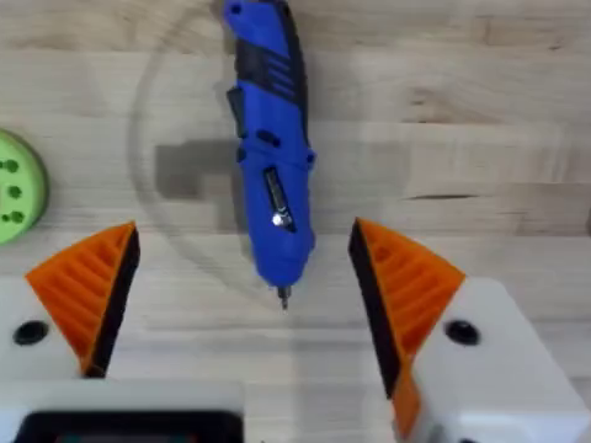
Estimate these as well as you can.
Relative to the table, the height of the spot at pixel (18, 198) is 20 millimetres.
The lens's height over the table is 344 millimetres.
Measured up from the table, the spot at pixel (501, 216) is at 0 millimetres.
